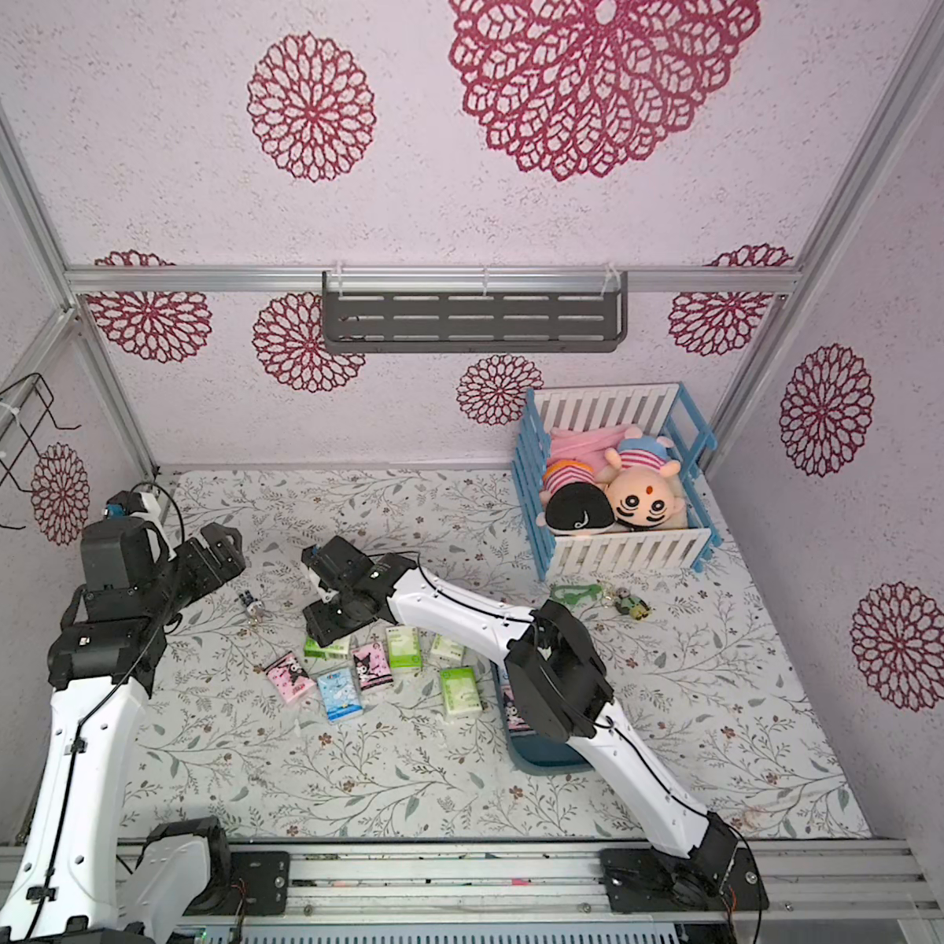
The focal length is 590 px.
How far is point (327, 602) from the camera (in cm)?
88.4
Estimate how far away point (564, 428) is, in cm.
113.2
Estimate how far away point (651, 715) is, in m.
0.907
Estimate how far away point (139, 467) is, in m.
1.241
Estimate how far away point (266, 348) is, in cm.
107.3
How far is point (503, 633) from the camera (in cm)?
61.7
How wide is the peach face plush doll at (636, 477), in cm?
13.0
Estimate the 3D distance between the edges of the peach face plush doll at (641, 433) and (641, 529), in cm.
17.5
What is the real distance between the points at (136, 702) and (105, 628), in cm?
7.3
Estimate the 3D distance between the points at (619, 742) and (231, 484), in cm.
88.6
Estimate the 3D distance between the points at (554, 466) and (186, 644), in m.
0.719
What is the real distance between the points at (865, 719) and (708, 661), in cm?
21.3
